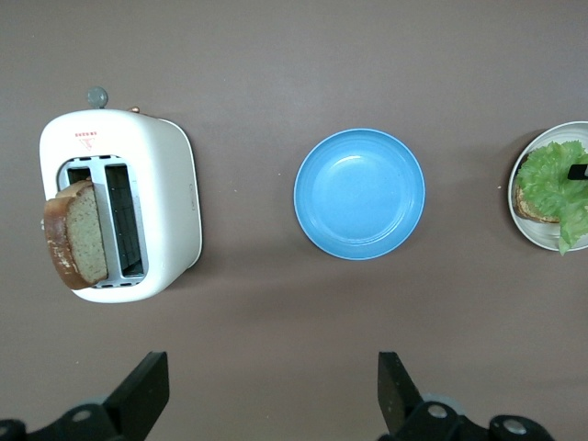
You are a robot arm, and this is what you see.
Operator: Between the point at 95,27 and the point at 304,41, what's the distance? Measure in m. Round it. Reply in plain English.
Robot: The distance is about 0.30 meters.
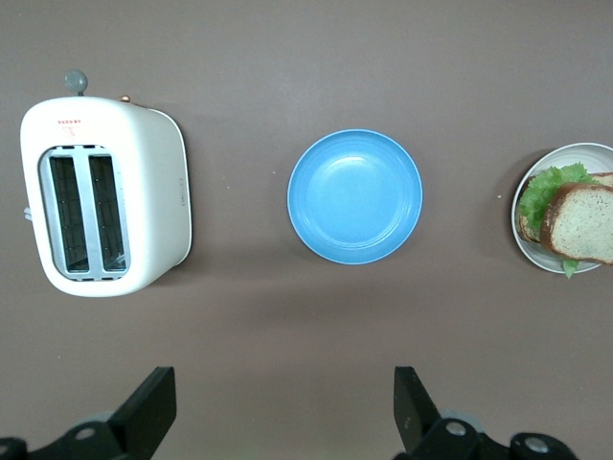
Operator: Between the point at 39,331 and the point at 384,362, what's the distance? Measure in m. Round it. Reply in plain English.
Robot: The distance is about 0.57 meters.
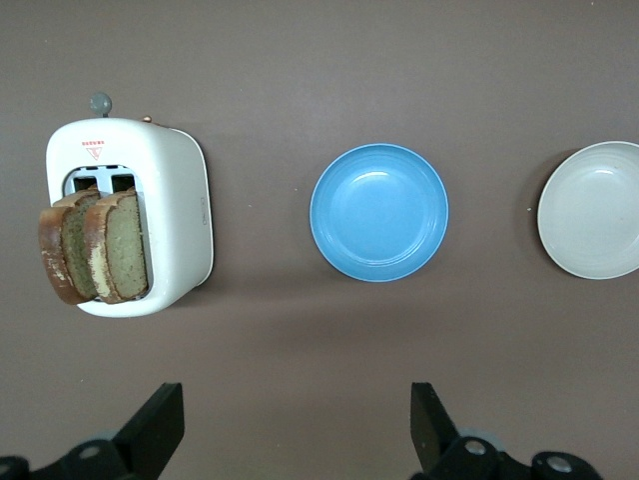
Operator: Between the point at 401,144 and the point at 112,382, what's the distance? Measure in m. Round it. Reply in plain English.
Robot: The distance is about 0.59 meters.
